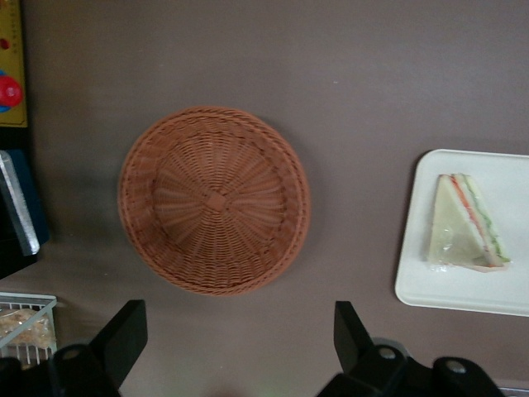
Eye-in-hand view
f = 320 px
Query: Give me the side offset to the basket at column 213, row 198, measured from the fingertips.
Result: left by 7.3 cm
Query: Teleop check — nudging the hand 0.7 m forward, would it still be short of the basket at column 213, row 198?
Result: no
